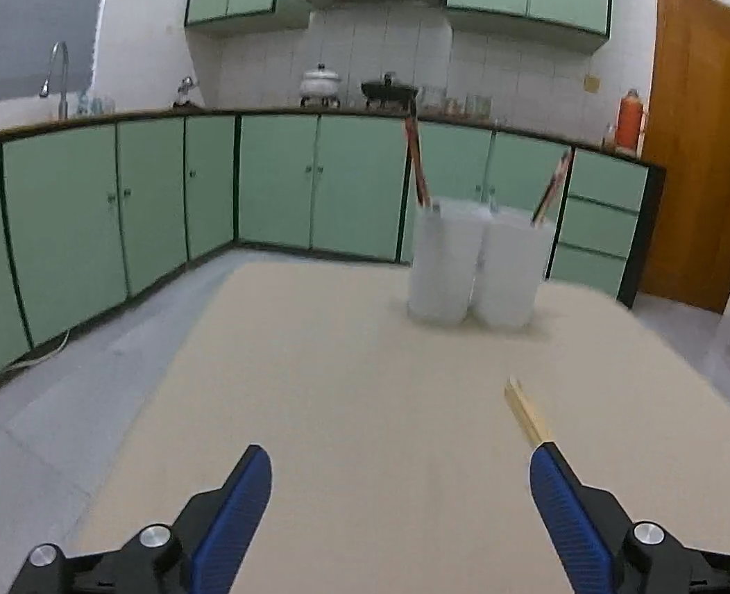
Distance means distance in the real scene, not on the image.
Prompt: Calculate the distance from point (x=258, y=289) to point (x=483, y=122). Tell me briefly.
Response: Looks like 163 centimetres.

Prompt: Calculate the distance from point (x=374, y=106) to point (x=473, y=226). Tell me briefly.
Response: Looks like 197 centimetres.

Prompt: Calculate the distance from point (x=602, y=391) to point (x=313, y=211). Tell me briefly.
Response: Looks like 194 centimetres.

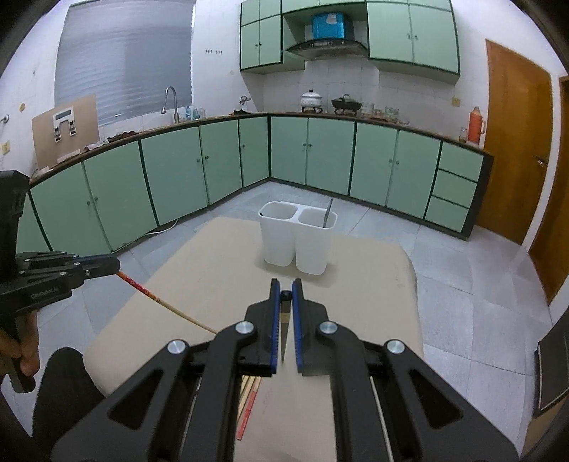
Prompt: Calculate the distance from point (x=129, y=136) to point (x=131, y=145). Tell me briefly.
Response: Looks like 13 centimetres.

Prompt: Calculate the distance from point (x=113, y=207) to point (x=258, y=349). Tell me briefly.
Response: Looks like 158 centimetres.

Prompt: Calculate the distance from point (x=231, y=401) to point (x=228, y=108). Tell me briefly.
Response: Looks like 271 centimetres.

